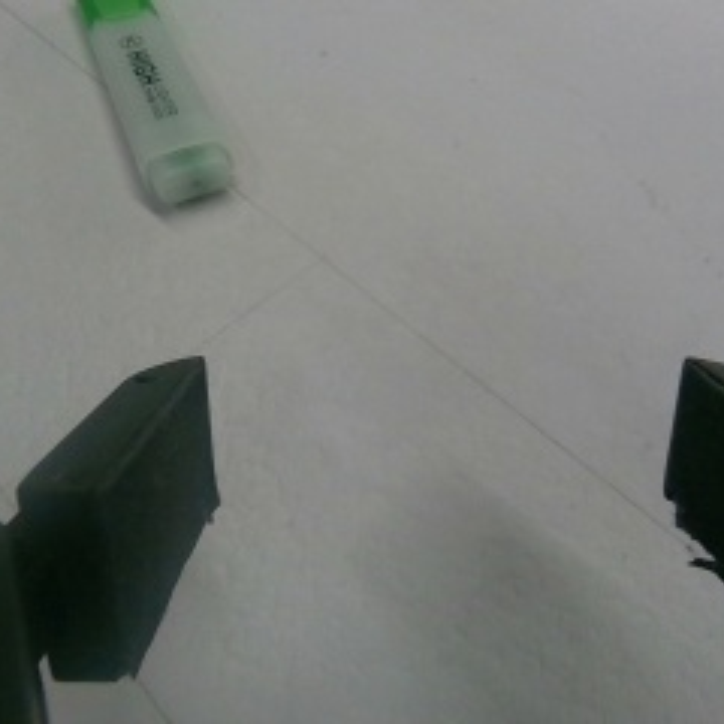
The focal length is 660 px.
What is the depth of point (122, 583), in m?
0.070
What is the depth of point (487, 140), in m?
0.205
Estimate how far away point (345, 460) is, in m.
0.147
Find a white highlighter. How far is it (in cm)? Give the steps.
Location: (167, 125)
Endpoints: (114, 109), (190, 79)
Apparent size = sqrt((190 - 114)^2 + (109 - 79)^2) = 82 px
Actual size ≈ 2.4 cm
Depth = focal length * actual size / apparent size = 660 * 2.4 / 82 = 19.3 cm
